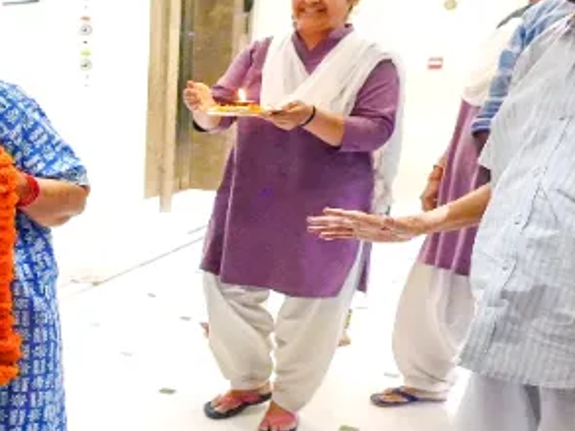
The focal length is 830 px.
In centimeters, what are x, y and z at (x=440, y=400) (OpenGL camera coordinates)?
(52, -65, -296)

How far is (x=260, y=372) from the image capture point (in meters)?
2.70

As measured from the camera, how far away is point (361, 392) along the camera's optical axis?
2969mm

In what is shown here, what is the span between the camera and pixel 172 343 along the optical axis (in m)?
3.29

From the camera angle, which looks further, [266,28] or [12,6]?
[266,28]

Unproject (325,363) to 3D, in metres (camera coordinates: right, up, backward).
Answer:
(0.11, -0.44, -2.50)

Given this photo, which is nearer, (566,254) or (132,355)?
(566,254)

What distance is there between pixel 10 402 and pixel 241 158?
3.81 feet

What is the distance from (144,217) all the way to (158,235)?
0.91 feet

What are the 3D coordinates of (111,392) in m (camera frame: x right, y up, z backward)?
(-0.60, -0.61, -2.75)

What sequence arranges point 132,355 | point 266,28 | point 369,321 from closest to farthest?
point 132,355
point 369,321
point 266,28

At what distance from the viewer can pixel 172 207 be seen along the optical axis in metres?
5.86

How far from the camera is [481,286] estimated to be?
1386 mm

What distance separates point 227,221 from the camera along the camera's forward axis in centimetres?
246

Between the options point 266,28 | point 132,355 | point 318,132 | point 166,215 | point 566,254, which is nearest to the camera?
point 566,254

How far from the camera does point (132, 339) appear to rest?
330 cm

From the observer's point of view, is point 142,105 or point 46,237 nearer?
point 46,237

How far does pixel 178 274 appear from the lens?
4360 mm

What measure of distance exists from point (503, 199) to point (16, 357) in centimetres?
85

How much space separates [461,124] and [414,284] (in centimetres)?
54

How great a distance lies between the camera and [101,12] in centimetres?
381

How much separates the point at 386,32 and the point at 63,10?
3.25 m

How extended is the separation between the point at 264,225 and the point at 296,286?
0.65 ft
